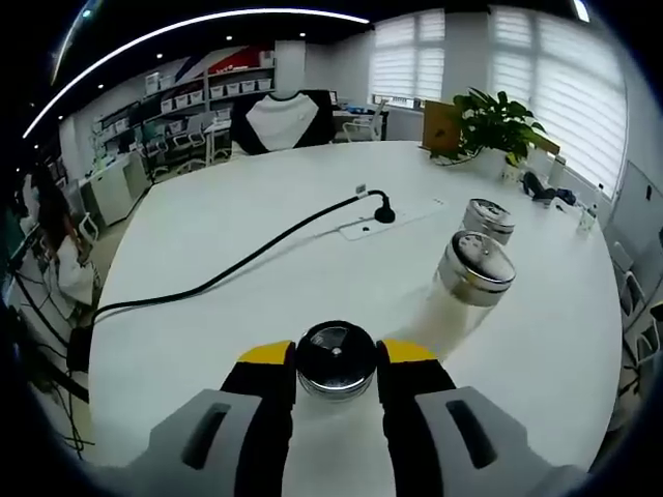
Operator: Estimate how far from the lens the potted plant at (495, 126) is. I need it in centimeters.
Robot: 53.6 cm
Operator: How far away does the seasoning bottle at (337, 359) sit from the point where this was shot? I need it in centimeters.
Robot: 9.8 cm
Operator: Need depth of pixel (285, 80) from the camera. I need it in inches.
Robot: 134.7 in
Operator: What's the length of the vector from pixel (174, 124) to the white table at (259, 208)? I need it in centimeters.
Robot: 463.4 cm
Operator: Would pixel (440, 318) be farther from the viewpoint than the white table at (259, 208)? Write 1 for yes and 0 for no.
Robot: 0
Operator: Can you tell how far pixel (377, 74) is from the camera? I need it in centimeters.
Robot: 288.7 cm
